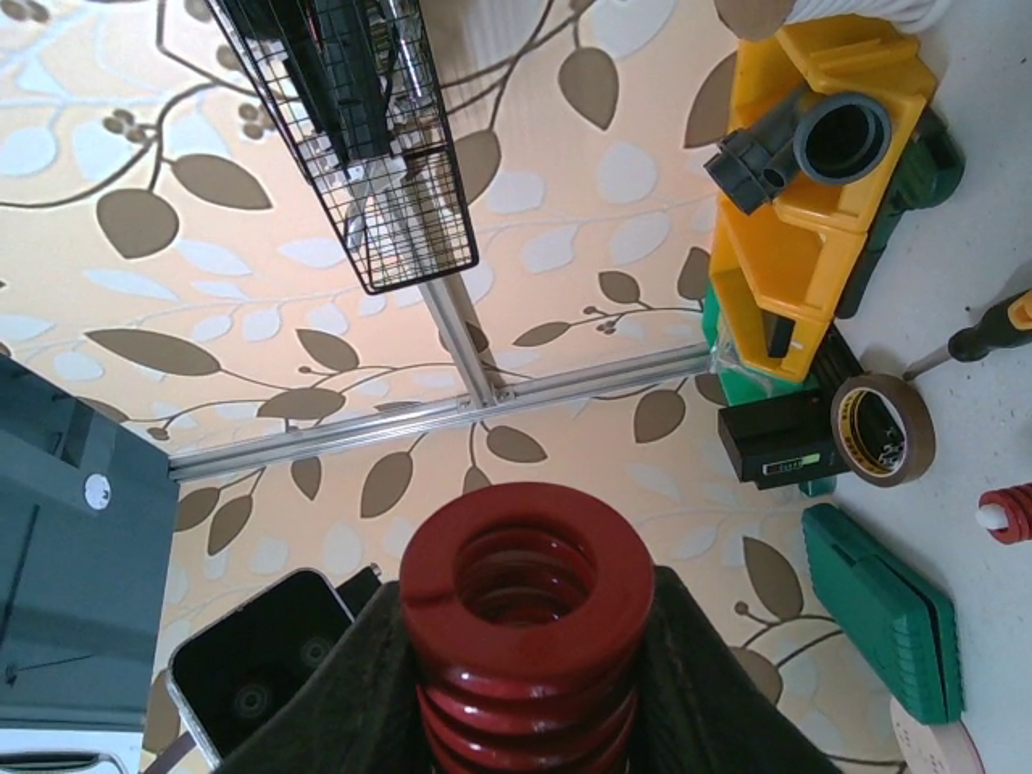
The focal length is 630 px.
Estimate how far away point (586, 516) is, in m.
0.09
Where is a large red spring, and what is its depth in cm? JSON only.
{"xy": [528, 581], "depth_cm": 9.5}
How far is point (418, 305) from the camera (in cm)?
75.8
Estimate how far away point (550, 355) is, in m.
0.89
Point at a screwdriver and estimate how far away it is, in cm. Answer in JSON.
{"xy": [1005, 326], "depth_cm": 36.1}
